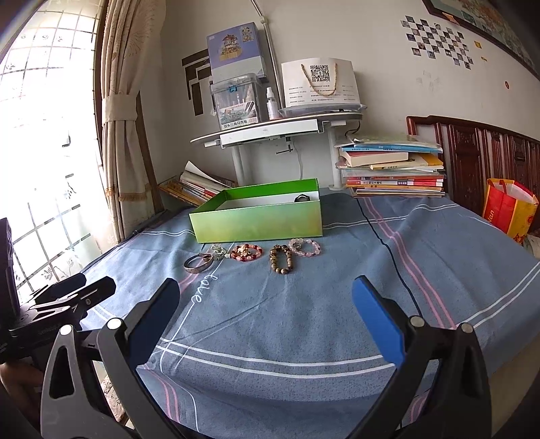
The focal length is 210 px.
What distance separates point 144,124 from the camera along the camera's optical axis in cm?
62.2

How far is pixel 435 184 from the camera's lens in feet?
1.419

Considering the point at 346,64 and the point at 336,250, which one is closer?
the point at 336,250

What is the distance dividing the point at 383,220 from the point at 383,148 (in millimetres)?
196

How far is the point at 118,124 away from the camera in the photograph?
1.535ft

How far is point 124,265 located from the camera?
1.309 ft

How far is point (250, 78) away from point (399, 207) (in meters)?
0.555

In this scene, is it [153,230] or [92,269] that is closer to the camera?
[92,269]

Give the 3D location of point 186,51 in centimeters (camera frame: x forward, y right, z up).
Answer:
(64.0, -35.7, 74.1)

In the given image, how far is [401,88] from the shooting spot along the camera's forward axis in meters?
0.553

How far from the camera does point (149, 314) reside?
2.81 inches

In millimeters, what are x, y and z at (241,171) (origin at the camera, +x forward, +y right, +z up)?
(738, -92, 174)

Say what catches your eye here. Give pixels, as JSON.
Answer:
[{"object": "brown bead bracelet", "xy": [281, 259]}, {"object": "silver bangle", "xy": [198, 262]}, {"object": "black cable", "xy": [388, 250]}, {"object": "red-and-pink bead bracelet", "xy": [246, 253]}, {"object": "pale pink bead bracelet", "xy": [304, 247]}, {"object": "yellow-red bag", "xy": [510, 209]}]

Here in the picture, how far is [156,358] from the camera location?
0.173 meters

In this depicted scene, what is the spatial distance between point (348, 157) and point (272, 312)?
1.421 feet

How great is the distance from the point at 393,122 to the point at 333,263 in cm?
65.1

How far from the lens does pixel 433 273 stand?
21.4 centimetres
